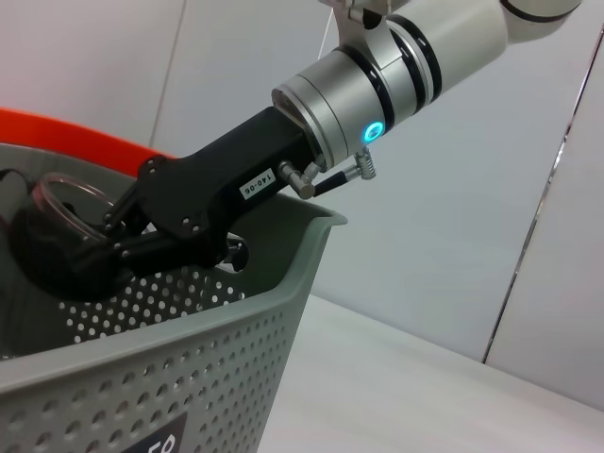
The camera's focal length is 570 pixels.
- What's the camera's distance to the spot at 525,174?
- 782 millimetres
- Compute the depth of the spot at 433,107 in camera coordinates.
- 821 millimetres
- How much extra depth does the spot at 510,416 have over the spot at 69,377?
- 492 millimetres
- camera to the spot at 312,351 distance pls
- 667 millimetres
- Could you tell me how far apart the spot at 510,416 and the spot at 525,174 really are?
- 323 millimetres
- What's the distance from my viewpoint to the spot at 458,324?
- 833 millimetres
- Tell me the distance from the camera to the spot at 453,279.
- 830 millimetres
